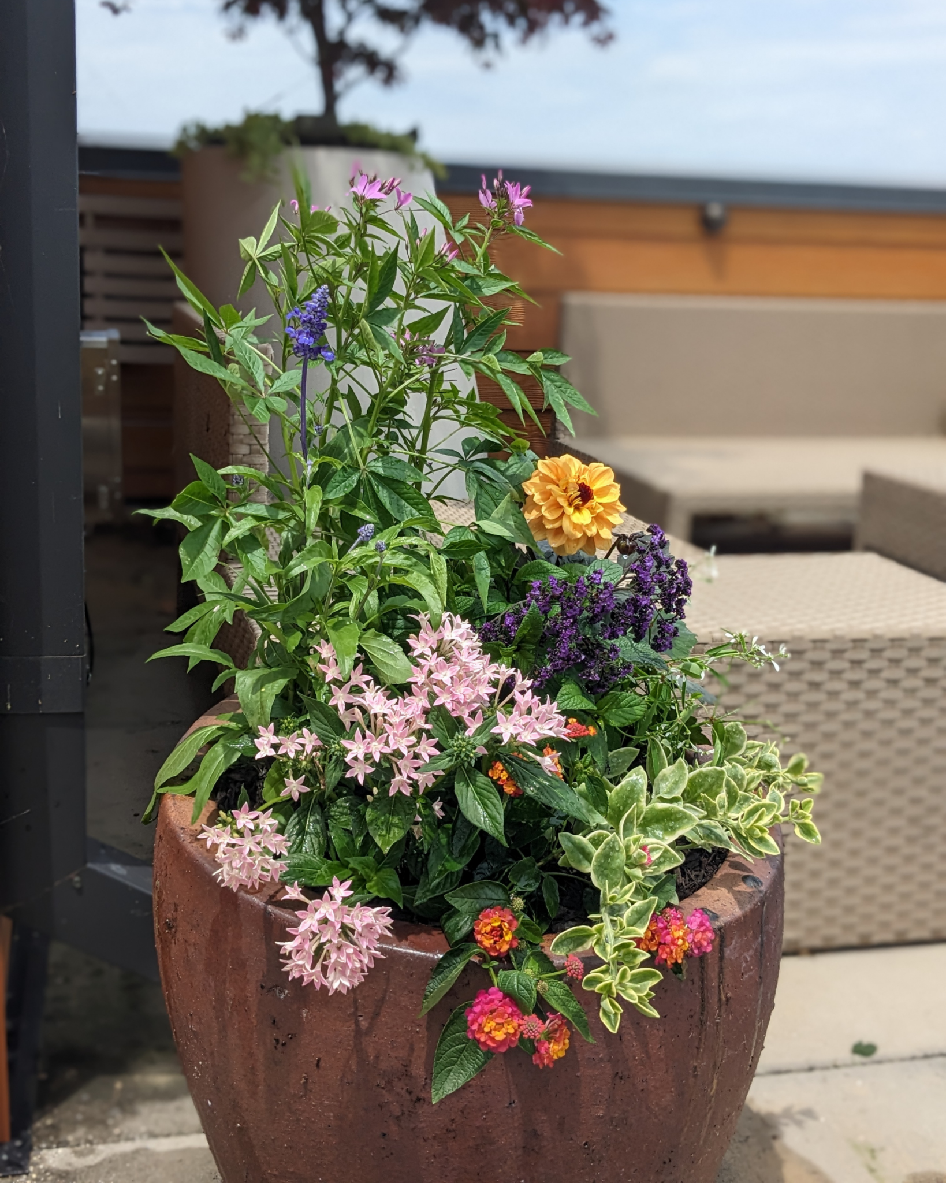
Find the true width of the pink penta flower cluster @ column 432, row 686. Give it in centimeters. around 13.5 cm
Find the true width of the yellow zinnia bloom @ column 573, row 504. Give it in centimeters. around 7.0 cm
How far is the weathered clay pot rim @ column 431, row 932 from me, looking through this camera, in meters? around 1.142 m
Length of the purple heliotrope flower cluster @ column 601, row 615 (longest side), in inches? around 5.7 in
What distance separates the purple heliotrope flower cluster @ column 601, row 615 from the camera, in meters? around 1.166 m
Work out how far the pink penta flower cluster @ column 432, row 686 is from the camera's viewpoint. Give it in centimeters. around 111.3 cm
